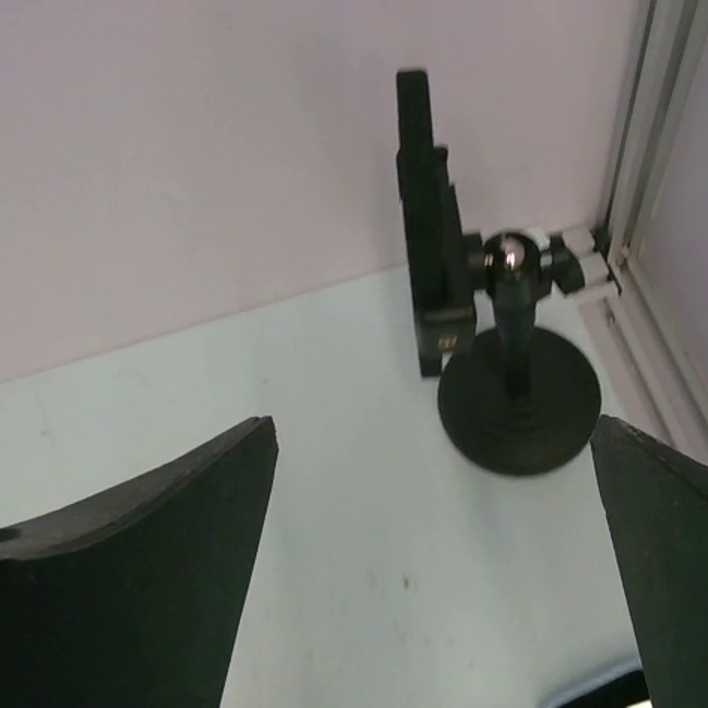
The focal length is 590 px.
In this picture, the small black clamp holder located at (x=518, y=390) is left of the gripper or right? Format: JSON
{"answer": "right"}

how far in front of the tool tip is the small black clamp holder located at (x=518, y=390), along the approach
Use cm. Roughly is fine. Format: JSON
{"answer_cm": 16}

